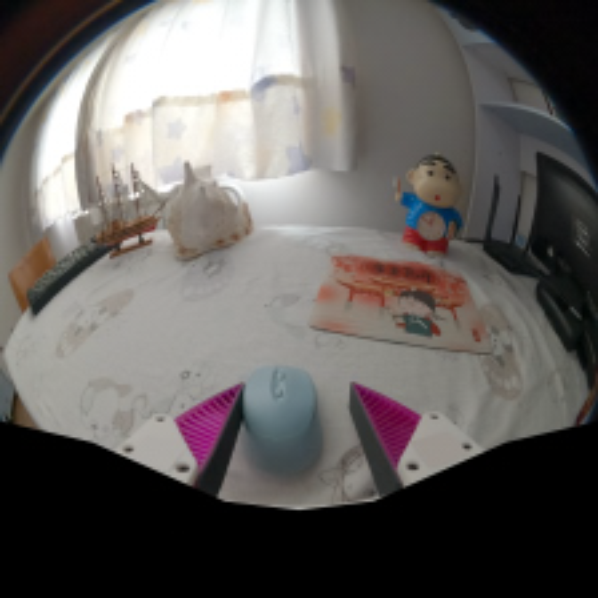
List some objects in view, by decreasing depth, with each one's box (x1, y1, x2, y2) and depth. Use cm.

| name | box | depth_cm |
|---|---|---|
| wooden model ship | [93, 163, 163, 256] | 40.4 |
| cartoon boy figurine | [395, 155, 462, 254] | 40.2 |
| white conch shell | [147, 163, 254, 259] | 39.2 |
| red illustrated mouse pad | [310, 256, 491, 352] | 31.3 |
| cartoon boy figurine | [392, 291, 440, 336] | 30.3 |

